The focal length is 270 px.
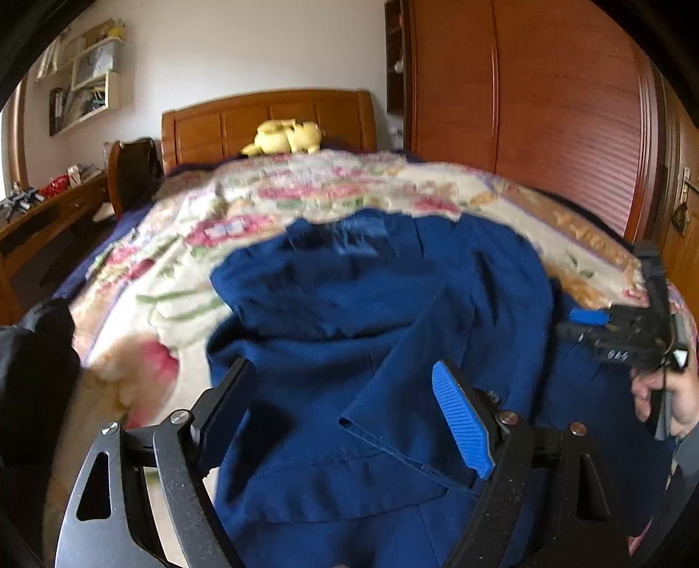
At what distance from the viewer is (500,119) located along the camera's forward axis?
0.831 metres

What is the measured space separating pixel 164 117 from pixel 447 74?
168.5cm

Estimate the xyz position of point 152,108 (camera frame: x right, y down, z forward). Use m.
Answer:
(-1.238, -1.213, 1.105)

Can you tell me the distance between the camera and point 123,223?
72.4 centimetres

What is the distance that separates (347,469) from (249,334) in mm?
143

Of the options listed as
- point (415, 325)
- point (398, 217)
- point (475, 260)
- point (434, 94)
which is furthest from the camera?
point (434, 94)

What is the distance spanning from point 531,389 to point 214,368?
263 mm

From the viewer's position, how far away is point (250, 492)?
0.425 feet

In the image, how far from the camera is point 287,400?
0.630 feet

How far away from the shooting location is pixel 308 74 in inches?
53.90

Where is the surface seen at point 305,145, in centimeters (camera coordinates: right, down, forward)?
(-20.6, -83.1, 134.2)

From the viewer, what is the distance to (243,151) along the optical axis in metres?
1.262

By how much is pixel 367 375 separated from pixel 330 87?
1948mm

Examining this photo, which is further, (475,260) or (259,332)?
(475,260)

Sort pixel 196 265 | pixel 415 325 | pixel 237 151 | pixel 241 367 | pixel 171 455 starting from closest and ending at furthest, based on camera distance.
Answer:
pixel 171 455 → pixel 241 367 → pixel 415 325 → pixel 196 265 → pixel 237 151

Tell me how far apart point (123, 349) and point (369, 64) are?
214.4 cm

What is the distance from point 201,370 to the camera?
0.235 metres

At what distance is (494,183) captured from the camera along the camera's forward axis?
0.710 m

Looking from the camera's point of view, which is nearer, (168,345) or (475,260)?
(168,345)

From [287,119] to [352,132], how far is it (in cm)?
44.7

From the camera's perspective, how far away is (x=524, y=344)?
0.217 metres

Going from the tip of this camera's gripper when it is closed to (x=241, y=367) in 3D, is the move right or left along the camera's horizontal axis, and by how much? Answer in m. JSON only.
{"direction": "left", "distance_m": 0.041}

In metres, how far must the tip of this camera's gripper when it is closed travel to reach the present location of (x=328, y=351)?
0.094

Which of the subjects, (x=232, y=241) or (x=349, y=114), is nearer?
(x=232, y=241)

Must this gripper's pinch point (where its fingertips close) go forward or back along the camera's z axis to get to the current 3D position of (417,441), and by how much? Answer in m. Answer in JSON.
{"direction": "forward", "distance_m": 0.025}

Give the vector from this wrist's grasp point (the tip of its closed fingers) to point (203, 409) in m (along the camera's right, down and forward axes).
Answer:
(-0.046, 0.004, -0.055)

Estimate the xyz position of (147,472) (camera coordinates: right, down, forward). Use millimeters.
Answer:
(-156, 142, 138)
